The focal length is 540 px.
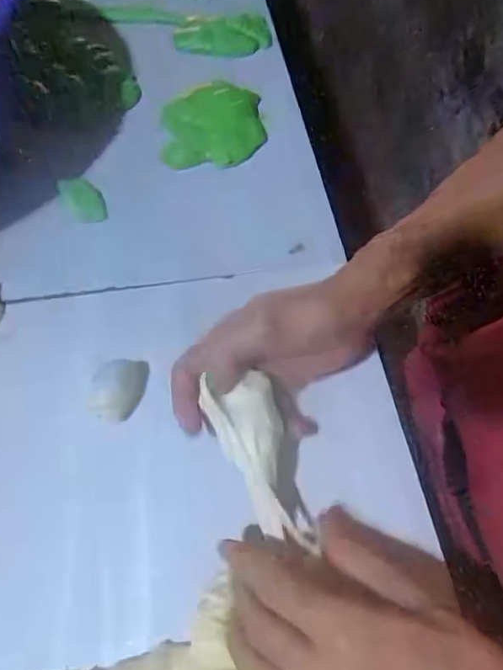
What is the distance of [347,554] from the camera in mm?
314

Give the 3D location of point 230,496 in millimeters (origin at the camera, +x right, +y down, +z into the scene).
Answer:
(-18, 135, 466)

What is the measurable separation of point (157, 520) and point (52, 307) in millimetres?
198

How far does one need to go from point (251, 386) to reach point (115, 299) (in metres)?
0.171

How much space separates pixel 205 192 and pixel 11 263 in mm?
235

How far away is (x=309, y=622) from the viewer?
0.889ft

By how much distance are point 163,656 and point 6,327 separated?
26.8cm

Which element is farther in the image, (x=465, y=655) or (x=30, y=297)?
(x=30, y=297)

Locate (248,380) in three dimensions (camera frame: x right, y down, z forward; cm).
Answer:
(-0.2, 2.9, 34.8)

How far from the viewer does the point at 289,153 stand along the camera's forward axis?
0.565m

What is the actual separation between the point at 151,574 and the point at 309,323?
0.845 feet

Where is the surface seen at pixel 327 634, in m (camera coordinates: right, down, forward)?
(0.035, 0.140, 0.265)

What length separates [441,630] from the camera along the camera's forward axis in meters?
0.268

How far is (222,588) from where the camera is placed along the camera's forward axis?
1.086ft

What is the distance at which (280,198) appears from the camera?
595 mm

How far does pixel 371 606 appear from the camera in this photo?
27.2 cm

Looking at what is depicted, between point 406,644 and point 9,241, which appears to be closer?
point 406,644

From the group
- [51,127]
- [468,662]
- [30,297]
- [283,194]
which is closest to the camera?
[468,662]

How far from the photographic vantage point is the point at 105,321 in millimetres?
457

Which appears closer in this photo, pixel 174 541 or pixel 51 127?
pixel 174 541

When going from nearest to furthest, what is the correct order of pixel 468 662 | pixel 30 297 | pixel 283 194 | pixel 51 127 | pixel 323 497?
pixel 468 662
pixel 323 497
pixel 30 297
pixel 51 127
pixel 283 194

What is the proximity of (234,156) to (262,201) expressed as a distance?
7.1cm

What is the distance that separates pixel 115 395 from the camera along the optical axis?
38.0 cm
